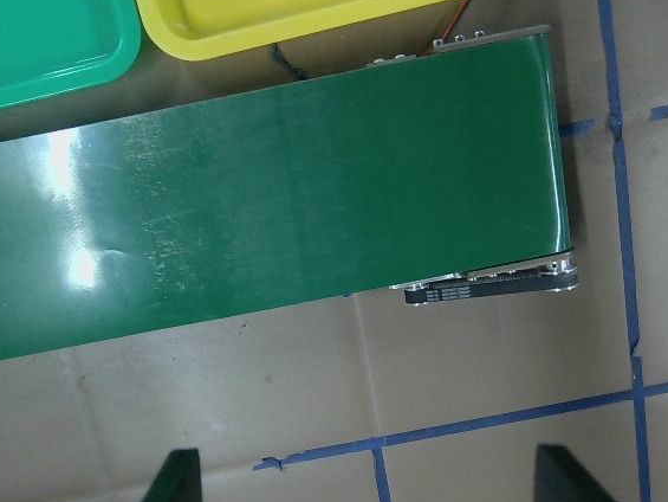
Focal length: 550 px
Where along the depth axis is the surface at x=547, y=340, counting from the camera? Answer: around 47.7 cm
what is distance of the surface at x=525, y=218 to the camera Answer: around 38.3 cm
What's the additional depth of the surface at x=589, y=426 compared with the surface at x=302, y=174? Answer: around 12.0 cm
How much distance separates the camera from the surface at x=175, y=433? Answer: around 48.0 cm
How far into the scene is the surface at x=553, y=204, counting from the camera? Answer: around 38.2 cm
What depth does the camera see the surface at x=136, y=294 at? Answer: around 38.3 cm
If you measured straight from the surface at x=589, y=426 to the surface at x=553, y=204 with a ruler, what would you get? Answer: around 23.5 cm
